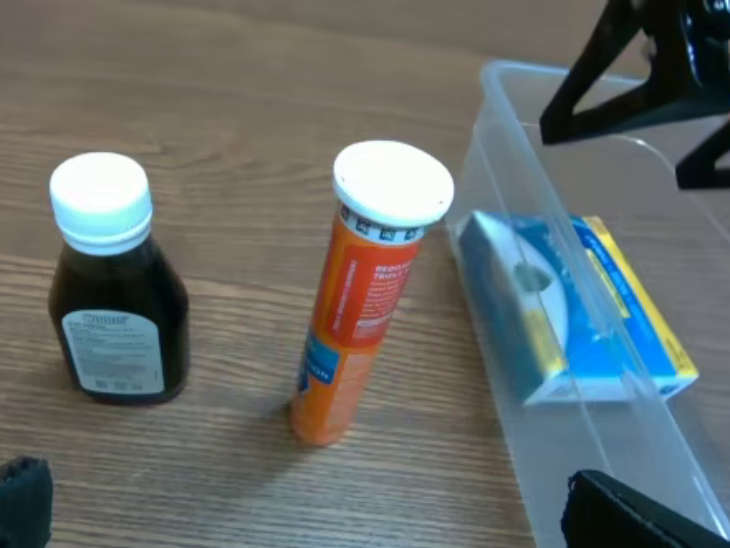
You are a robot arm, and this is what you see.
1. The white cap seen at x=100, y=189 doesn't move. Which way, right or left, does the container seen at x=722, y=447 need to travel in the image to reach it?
left
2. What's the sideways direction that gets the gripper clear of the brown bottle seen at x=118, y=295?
right
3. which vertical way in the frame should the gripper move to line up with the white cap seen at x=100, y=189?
up
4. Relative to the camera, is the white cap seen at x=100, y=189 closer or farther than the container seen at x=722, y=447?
closer
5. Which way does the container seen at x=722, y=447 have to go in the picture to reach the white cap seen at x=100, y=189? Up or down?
up
